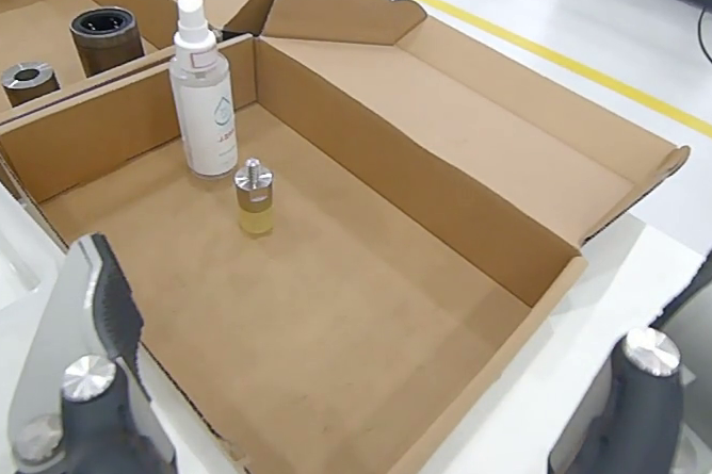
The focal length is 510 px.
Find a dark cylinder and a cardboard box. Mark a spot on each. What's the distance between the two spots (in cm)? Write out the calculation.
Dark cylinder: pixel (104, 33), depth ≈ 40.8 cm
Cardboard box: pixel (440, 185), depth ≈ 37.6 cm
Gap across the image ≈ 29.6 cm
Depth gap = 40.8 - 37.6 = 3.2 cm
Distance = √(gap across the image² + depth gap²) = √(29.6² + 3.2²) = 29.8 cm
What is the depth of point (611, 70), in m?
1.922
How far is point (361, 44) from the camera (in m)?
0.545
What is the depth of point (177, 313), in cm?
32.6
